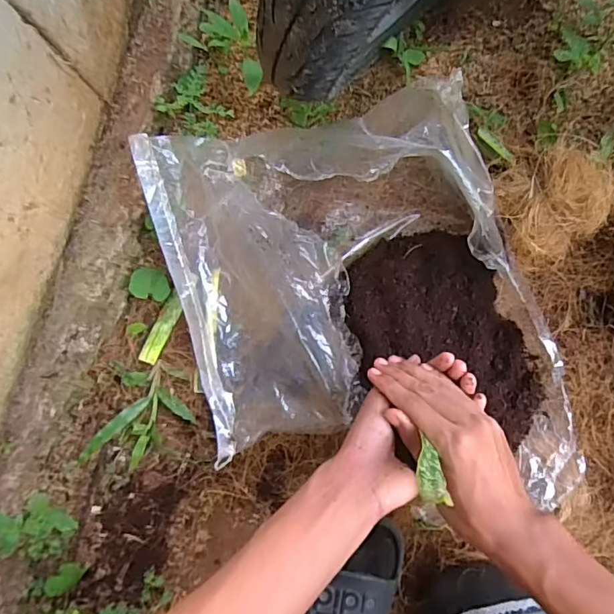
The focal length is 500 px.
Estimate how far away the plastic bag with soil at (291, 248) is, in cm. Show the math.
Endpoints: (428, 78), (548, 512)
Real span ≈ 44.1 cm
Apparent span = √((548 − 428)² + (512 − 78)²) = 450 px
Distance = focal length × real span / apparent span = 500 × 44.1 / 450 = 49.0 cm
